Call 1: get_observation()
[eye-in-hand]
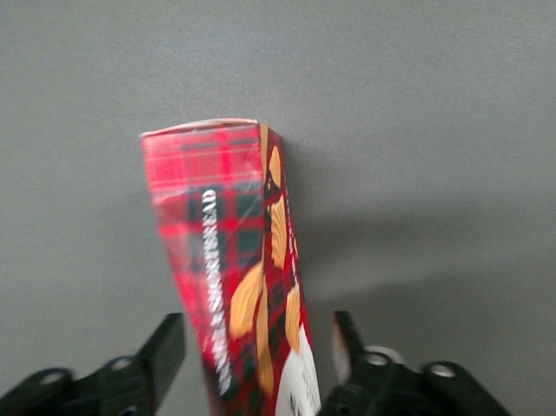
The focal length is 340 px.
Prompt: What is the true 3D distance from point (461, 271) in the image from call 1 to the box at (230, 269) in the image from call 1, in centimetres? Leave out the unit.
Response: 17.3

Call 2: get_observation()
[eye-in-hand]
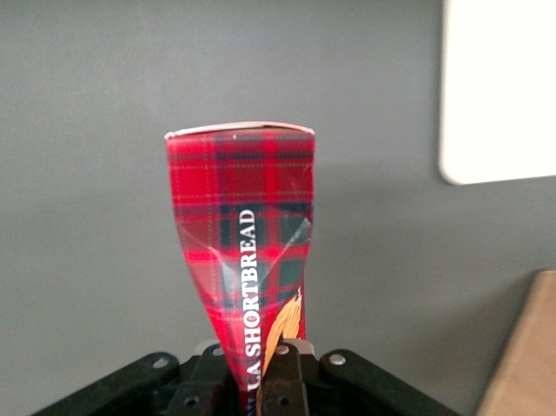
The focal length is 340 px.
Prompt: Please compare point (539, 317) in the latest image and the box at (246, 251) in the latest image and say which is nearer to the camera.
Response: box at (246, 251) in the latest image

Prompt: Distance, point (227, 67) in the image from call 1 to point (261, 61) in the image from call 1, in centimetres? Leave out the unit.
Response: 2.1

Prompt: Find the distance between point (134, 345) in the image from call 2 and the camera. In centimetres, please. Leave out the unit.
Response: 50.2

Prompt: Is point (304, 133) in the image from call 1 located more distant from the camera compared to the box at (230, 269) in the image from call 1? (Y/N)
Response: Y

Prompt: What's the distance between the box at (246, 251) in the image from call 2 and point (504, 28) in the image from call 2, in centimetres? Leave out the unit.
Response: 48.8

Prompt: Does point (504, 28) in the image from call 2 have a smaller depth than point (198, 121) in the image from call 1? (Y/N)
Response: N

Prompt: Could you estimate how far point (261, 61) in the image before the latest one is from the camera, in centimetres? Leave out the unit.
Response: 20.2

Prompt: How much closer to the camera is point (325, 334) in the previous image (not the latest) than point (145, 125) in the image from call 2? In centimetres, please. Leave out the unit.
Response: 19.7

